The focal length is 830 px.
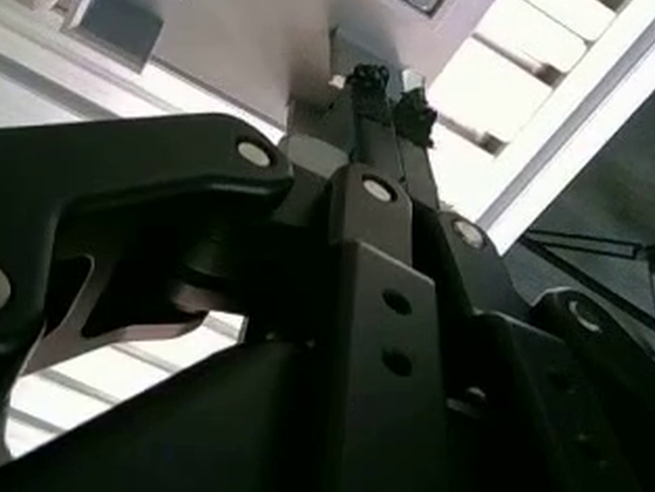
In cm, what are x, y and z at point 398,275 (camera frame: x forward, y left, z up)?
(10.1, -0.8, -0.3)

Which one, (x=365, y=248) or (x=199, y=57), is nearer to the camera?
(x=365, y=248)

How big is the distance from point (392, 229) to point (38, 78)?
0.915 feet

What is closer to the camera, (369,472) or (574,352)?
(369,472)

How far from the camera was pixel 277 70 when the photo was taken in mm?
342

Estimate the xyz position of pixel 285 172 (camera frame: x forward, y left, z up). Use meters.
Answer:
(0.119, 0.006, 0.011)

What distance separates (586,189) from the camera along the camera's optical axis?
1.405 meters

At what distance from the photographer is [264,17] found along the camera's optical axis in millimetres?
328

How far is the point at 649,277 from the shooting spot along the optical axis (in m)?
1.387

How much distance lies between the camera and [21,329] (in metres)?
0.072

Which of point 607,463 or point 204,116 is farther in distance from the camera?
point 204,116

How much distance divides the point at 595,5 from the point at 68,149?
0.944ft

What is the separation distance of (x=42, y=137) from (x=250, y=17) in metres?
0.245

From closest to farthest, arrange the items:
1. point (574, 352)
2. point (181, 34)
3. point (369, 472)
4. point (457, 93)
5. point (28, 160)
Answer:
point (369, 472) → point (28, 160) → point (574, 352) → point (181, 34) → point (457, 93)

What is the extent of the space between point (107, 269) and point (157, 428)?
3.2 centimetres

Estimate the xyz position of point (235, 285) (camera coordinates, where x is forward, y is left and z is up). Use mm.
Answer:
(116, 13, -5)

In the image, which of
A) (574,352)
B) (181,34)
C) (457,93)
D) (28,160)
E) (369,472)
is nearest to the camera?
(369,472)

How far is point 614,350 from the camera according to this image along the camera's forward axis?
11.5 cm

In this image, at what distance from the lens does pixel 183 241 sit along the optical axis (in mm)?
109

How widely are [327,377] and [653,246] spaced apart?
1.352 meters

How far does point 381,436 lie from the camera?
75mm

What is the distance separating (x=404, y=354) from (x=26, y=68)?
308 mm

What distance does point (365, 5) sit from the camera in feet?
1.064
